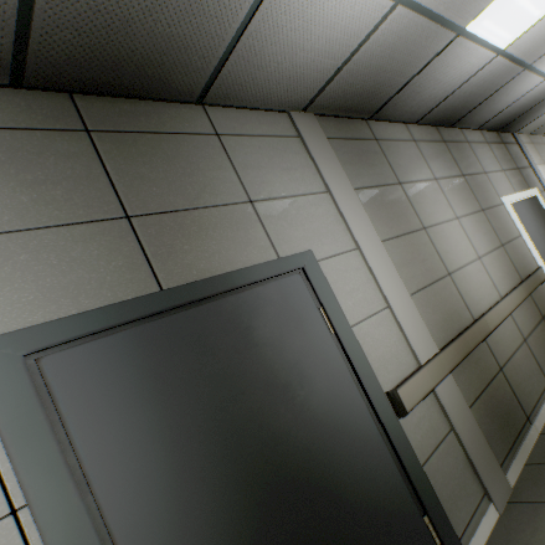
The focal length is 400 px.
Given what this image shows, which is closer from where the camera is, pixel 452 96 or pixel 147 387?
pixel 147 387

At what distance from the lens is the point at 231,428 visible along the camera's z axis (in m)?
1.76

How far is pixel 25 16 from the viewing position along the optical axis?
166 centimetres

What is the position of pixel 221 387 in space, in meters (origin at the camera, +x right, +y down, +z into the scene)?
(-0.24, 0.55, 1.83)

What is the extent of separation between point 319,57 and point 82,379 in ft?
7.93

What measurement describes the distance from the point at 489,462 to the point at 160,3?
3.42 metres

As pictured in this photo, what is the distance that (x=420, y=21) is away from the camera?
2.89m

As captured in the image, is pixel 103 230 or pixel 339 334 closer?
pixel 103 230

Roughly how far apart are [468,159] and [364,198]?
283 centimetres

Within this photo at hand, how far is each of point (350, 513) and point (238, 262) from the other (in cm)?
145

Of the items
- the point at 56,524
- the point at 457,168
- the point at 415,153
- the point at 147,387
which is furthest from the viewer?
the point at 457,168

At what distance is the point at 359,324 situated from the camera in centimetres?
262

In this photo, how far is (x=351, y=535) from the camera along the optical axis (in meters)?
1.87

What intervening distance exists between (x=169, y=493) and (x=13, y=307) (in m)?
0.93

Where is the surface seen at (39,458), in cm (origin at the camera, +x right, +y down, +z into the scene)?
(-79, 64, 131)

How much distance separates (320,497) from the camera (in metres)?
1.87

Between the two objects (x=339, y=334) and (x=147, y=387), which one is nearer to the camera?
(x=147, y=387)

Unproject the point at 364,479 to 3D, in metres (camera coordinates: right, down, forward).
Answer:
(0.50, 1.14, 2.07)

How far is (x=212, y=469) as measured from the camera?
163 centimetres

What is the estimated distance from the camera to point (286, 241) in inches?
101

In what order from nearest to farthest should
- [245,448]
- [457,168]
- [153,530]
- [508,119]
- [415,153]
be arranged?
[153,530], [245,448], [415,153], [457,168], [508,119]

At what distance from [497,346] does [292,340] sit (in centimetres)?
248

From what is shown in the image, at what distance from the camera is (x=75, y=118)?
2.04 metres
